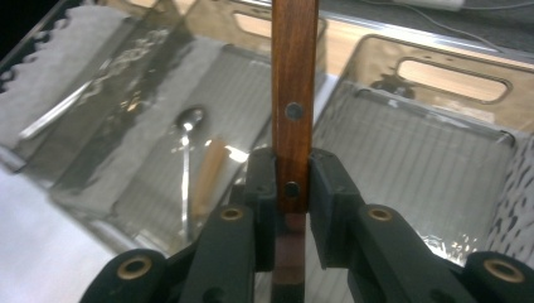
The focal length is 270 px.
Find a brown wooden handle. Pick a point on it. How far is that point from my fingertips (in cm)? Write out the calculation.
Where the fingertips would meet: at (288, 167), depth ≈ 11.2 cm
Brown wooden handle: at (295, 13), depth ≈ 7.5 cm
Ahead = object depth - fingertip depth = 7.5 - 11.2 = -3.7 cm
Right of the fingertips ≈ -0.1 cm
Down from the fingertips ≈ -4.5 cm
Distance = sqrt(ahead^2 + right^2 + down^2) = sqrt((-3.7)^2 + (-0.1)^2 + (-4.5)^2) = 5.8 cm
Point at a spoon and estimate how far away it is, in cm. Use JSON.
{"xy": [189, 118], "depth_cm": 33.4}
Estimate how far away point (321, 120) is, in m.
0.217
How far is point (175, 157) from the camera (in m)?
0.316
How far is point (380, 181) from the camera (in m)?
0.258
